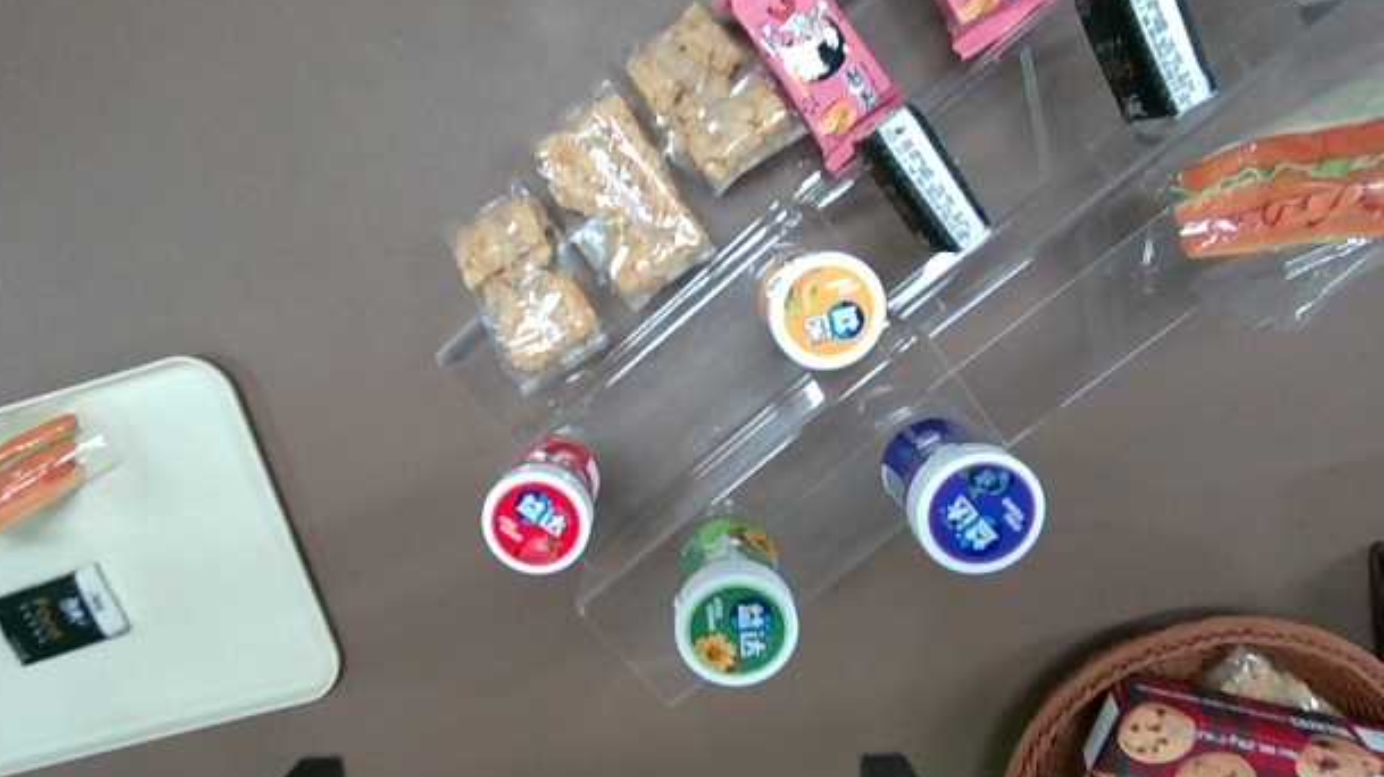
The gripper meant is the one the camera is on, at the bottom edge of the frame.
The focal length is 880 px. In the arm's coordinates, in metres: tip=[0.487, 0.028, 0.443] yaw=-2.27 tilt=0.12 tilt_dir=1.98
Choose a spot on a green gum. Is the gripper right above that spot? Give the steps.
Green gum: pixel (737, 614)
Going straight down, the gripper lands at: (690, 384)
Error right in the image: about 0.027 m
Error up in the image: about -0.068 m
Image right, in the arm's axes = (cos(yaw), sin(yaw)) = (cos(-2.27), sin(-2.27)) = (-0.644, -0.765)
Image up, in the arm's axes = (-sin(yaw), cos(yaw)) = (0.765, -0.644)
Move = error right * image right + error up * image up = 0.027 * (-0.644, -0.765) + (-0.068) * (0.765, -0.644) = (-0.069, 0.023) m
Goal = tip + move = (0.487, 0.028) + (-0.069, 0.023) = (0.418, 0.051) m
Length of the move = sqrt((-0.069)^2 + 0.023^2) = 0.073 m
Lined up (within 0.02 m)? 0.073 >= 0.02, so no
